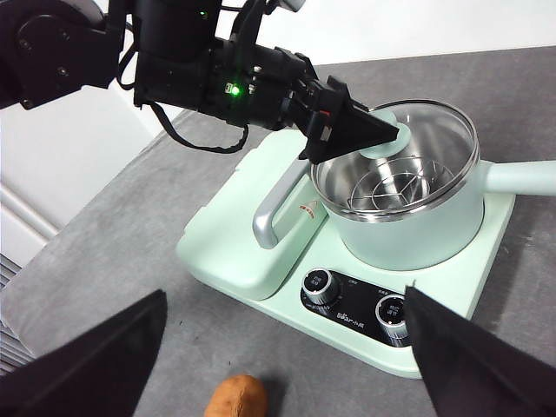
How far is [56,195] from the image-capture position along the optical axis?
1.35m

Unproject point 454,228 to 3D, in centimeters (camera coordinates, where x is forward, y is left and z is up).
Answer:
(35.5, -15.3, -1.9)

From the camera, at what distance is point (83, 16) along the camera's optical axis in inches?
10.27

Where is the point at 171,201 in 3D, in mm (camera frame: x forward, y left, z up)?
(759, 220, 10)

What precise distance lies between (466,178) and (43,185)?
53.91 inches

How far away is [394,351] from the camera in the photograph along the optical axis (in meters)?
0.34

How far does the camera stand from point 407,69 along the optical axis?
0.73 metres

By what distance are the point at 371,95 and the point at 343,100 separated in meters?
0.44

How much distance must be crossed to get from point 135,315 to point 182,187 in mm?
701

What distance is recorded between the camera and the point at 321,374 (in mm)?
411

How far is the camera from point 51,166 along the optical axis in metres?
1.33

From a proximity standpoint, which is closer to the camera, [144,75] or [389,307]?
[144,75]

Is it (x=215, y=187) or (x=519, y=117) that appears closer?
(x=519, y=117)

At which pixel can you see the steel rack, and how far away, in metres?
(391, 192), 0.418 metres

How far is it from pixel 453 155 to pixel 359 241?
12.5 cm

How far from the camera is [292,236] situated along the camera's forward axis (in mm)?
446

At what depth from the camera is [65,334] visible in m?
0.62

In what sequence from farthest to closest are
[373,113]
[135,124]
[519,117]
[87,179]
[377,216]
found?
[135,124] → [87,179] → [519,117] → [373,113] → [377,216]

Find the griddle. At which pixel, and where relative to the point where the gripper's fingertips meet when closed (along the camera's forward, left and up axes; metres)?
[248,239], offset (0.341, 0.045, -0.009)
